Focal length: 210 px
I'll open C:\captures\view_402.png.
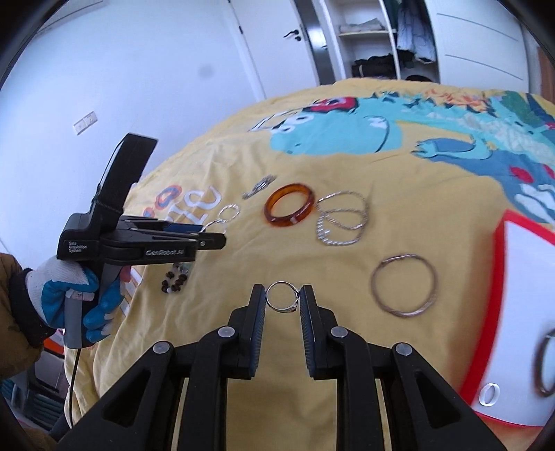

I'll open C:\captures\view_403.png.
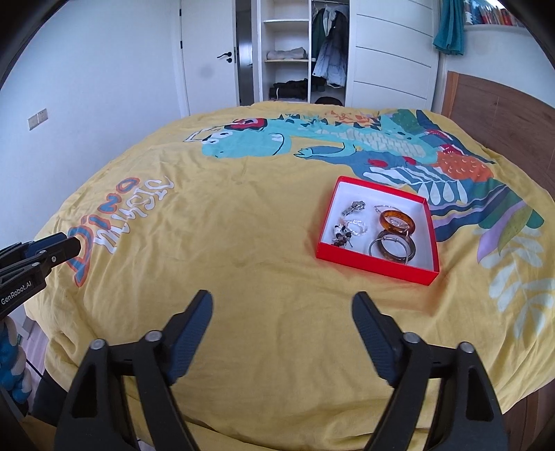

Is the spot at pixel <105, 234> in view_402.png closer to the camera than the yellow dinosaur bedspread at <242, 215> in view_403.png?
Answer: Yes
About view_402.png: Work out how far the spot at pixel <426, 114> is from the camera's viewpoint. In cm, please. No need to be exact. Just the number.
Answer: 41
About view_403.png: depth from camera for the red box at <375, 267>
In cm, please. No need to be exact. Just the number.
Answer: 30
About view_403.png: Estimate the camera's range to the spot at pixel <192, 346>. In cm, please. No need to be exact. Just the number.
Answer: 7
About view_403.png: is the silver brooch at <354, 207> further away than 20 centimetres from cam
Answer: Yes
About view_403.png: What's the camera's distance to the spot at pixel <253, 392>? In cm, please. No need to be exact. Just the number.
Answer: 19
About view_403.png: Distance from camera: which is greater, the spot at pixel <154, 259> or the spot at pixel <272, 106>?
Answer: spot at pixel <272, 106>
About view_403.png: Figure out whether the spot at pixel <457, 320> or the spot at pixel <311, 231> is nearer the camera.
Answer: spot at pixel <457, 320>
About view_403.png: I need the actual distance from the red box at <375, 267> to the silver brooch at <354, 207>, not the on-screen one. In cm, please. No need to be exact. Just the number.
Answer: 15
